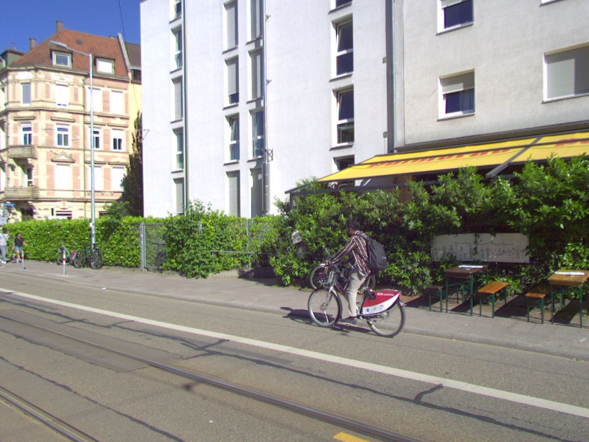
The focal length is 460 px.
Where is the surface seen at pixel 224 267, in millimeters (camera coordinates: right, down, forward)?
(-2408, 1543, 15517)

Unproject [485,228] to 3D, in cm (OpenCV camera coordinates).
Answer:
(390, 14, 947)

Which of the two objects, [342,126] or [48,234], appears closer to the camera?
[342,126]

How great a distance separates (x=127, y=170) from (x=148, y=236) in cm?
2331

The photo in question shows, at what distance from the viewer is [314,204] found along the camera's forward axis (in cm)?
1270

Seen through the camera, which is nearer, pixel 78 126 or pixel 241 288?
pixel 241 288

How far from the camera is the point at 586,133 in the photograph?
35.7 feet

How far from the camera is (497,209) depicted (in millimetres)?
9188

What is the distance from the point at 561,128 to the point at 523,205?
6.62m

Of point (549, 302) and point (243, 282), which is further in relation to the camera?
point (243, 282)

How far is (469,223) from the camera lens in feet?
31.9

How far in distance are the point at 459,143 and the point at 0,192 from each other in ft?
135

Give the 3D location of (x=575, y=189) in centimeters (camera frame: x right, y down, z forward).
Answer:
(473, -51, 780)

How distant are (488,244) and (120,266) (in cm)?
1351

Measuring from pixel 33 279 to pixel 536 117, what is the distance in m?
16.6

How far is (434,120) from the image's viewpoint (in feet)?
51.7

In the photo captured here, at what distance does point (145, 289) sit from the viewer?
39.7ft

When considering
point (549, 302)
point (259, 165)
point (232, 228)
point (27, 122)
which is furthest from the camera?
point (27, 122)

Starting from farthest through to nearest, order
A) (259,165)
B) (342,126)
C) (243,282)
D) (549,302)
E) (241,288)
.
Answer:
(259,165), (342,126), (243,282), (241,288), (549,302)

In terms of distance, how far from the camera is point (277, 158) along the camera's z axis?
20.1 m

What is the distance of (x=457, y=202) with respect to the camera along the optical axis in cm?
957

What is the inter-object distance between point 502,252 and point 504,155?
109 inches

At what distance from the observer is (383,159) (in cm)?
1395
